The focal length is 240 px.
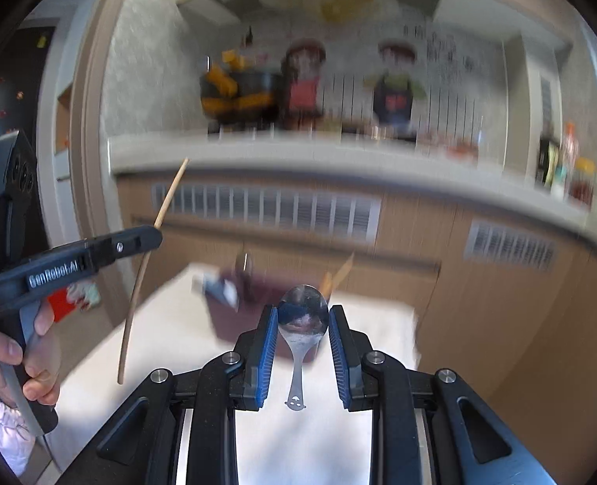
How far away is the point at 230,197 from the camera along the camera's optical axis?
50.0 cm

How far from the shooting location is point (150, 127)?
2.212ft

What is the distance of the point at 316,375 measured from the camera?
1.036 feet

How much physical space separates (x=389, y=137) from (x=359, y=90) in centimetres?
22.5

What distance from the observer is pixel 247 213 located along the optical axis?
19.78 inches

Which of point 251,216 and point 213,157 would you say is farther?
point 251,216

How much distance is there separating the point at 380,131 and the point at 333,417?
0.924 metres

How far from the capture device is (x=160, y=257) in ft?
2.116

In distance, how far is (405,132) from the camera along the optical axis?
0.804 m

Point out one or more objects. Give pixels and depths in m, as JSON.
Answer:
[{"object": "white cloth", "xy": [179, 335], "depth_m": 0.365}, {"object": "metal spoon", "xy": [303, 314], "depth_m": 0.117}, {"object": "chopstick", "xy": [142, 271], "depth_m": 0.162}]

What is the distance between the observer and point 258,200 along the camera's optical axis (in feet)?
1.588

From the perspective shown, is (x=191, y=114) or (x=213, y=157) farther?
(x=191, y=114)

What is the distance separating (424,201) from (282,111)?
0.536 m

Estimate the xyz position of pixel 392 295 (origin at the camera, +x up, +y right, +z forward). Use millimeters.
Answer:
(-110, 197, 473)

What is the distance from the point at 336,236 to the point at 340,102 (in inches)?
26.07

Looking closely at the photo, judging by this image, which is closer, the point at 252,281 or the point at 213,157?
the point at 252,281

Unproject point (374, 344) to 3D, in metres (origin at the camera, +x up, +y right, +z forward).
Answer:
(-0.170, 0.126, 0.365)

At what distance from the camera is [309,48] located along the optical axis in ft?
2.519
